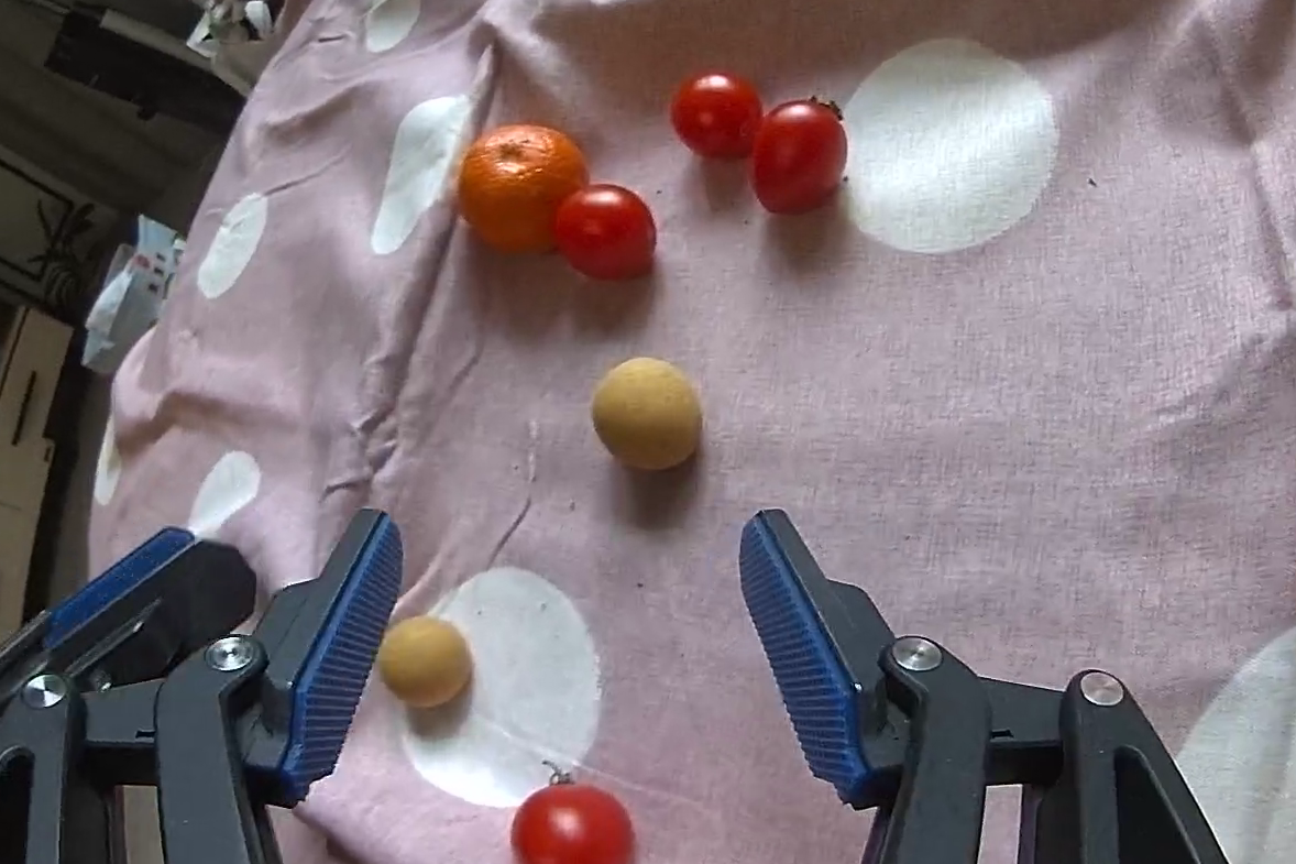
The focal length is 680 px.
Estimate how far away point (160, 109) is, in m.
1.102
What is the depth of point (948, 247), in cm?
14.7
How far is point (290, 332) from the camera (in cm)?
29.9
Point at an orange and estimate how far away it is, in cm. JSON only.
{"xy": [522, 186], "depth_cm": 19.9}
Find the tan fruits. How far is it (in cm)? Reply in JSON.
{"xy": [646, 412], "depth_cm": 15.8}
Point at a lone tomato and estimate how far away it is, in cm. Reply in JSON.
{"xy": [571, 841], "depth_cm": 11.7}
